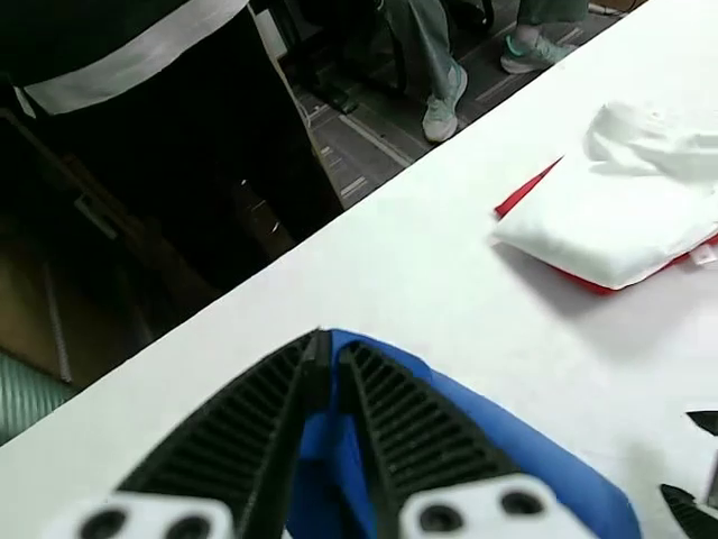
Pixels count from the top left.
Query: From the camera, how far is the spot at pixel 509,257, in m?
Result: Roughly 0.452 m.
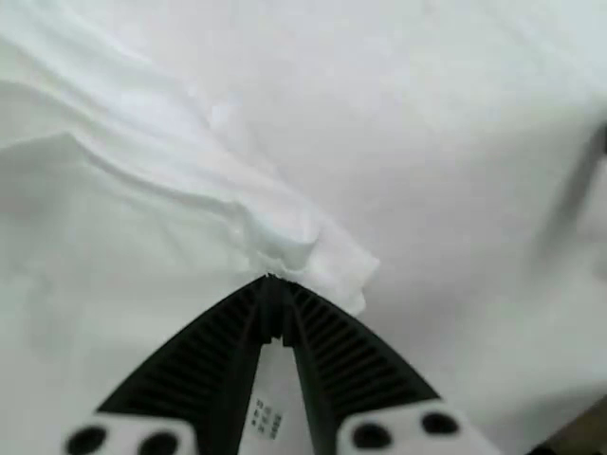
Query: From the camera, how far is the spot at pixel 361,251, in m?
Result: Roughly 0.150 m.
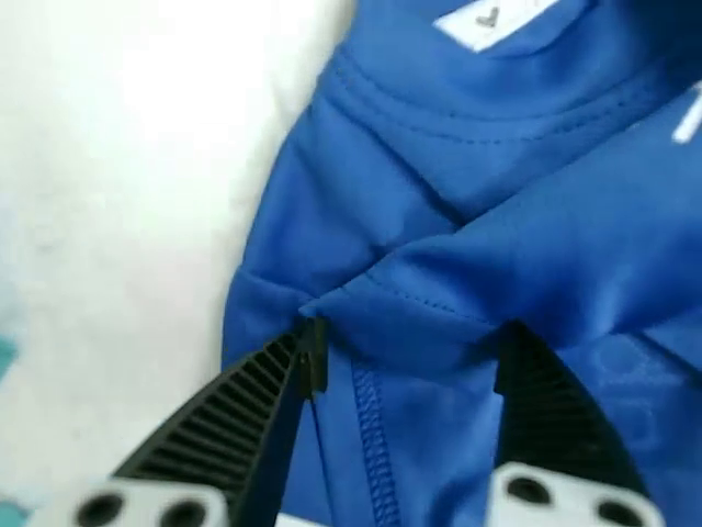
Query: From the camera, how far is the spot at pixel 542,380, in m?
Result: Roughly 0.100 m.
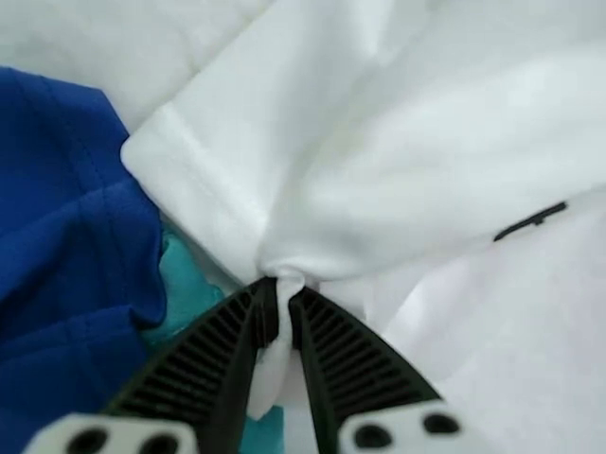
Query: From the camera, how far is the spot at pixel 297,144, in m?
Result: Roughly 0.122 m.
